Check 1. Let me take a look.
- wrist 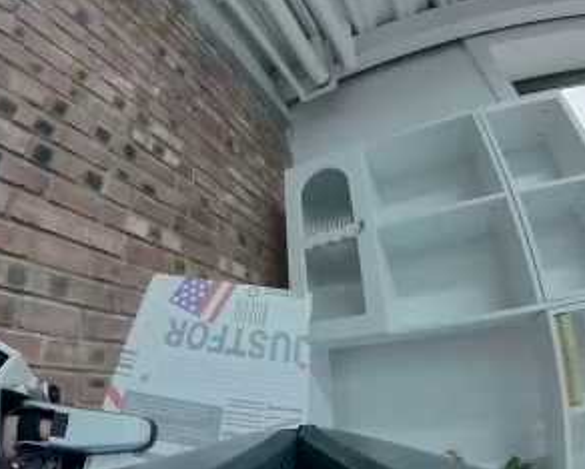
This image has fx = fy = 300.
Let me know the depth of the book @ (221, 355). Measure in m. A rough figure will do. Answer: 0.24 m
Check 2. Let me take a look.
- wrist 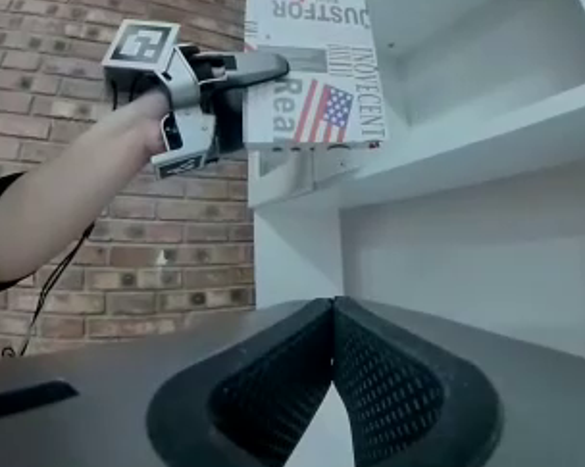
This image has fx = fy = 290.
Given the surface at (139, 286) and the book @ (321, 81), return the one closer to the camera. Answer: the book @ (321, 81)
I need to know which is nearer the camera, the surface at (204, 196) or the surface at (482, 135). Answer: the surface at (482, 135)
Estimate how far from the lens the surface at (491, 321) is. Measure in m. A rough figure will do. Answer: 0.47 m
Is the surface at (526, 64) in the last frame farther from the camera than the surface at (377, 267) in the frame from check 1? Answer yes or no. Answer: no
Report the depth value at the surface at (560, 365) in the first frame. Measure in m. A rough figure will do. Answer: 0.52 m
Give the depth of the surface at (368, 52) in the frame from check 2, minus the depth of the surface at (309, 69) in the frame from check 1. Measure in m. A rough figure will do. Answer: -1.06 m
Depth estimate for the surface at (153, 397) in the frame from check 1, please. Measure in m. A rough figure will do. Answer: 0.21 m
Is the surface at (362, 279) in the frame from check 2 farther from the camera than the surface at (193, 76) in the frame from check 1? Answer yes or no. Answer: no
